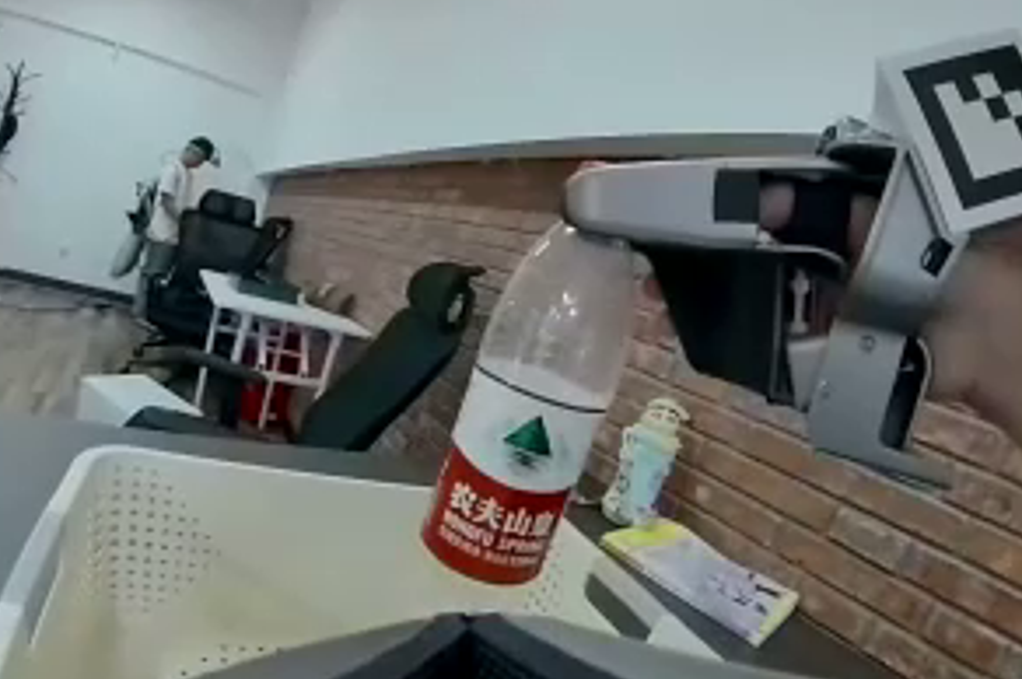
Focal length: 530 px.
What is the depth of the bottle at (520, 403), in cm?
22.5
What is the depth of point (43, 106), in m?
3.437
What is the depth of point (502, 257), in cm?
145.3
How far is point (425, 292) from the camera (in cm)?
134.0
